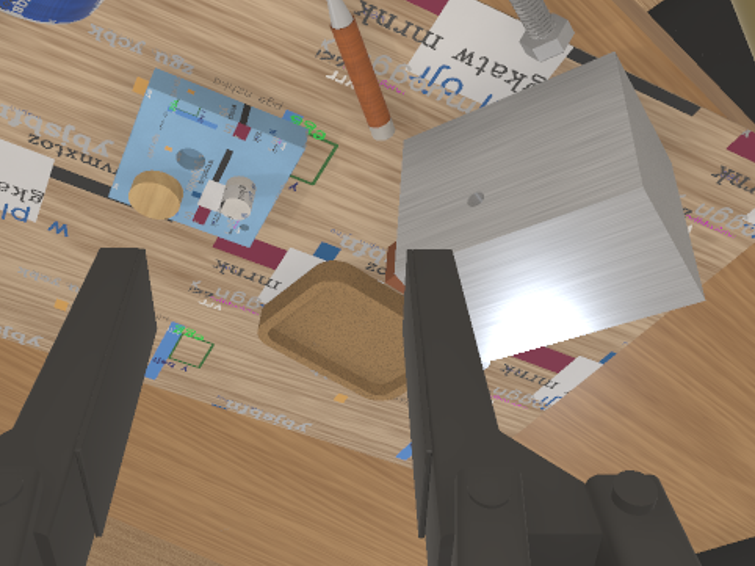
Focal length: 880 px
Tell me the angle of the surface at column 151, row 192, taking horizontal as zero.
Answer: 1 deg
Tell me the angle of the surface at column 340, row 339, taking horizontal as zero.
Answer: 0 deg
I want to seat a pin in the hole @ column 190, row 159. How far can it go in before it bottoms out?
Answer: 0.9 cm
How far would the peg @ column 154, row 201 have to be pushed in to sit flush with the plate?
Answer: 0.9 cm
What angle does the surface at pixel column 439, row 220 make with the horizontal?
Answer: 90 deg
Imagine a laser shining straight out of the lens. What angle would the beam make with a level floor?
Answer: 40 deg
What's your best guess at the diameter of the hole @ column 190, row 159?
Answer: 1.4 cm
